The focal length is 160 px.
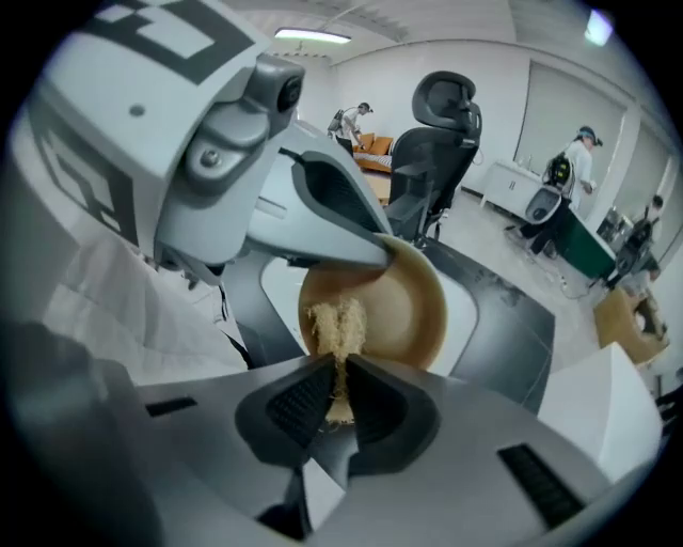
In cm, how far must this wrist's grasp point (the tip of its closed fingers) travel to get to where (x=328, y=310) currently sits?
2.8

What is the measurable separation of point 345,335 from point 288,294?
24.8 cm

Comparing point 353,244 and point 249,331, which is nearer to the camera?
point 353,244

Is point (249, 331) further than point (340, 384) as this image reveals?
Yes

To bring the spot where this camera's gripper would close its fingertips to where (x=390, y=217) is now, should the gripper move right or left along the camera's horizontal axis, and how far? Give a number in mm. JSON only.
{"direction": "right", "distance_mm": 82}

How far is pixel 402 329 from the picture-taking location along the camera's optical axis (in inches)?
4.57

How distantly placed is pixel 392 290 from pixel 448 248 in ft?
1.10

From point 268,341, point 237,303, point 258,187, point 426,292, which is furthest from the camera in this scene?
point 237,303

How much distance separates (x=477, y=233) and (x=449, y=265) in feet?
6.31

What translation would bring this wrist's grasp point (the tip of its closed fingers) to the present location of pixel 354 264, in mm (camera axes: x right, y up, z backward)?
(15, 60, -7)

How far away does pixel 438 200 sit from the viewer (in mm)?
700

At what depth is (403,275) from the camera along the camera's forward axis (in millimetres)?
123

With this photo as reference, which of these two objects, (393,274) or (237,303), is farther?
(237,303)

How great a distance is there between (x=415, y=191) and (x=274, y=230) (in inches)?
12.10

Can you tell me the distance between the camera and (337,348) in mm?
98

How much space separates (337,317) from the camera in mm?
110

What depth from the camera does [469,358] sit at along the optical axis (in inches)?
7.87

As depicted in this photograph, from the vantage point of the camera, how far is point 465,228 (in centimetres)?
166.6

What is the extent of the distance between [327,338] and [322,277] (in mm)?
50

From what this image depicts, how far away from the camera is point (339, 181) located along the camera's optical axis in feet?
0.37

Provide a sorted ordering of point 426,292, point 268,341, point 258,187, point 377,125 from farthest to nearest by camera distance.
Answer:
1. point 377,125
2. point 268,341
3. point 426,292
4. point 258,187

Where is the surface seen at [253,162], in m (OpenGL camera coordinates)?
(-0.046, 0.058, -0.068)

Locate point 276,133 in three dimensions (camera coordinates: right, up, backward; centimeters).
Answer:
(-4.1, 8.7, -7.7)

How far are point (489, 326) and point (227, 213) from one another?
37.6cm

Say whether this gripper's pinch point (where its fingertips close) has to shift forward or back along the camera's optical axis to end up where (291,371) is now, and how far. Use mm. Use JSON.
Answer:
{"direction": "back", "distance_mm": 47}

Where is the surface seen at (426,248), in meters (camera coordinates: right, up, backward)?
(0.203, 0.062, -0.364)

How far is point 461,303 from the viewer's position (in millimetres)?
268
